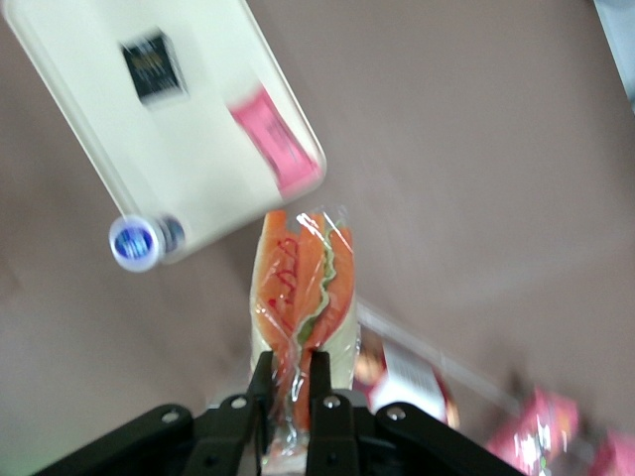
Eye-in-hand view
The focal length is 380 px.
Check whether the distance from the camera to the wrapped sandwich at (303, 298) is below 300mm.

yep

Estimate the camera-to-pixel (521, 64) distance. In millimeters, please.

463

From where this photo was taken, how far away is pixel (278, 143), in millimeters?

450

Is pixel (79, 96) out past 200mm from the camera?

yep

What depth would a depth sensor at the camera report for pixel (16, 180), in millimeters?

496

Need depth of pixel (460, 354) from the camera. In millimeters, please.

513

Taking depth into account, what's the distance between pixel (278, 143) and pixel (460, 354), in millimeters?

365

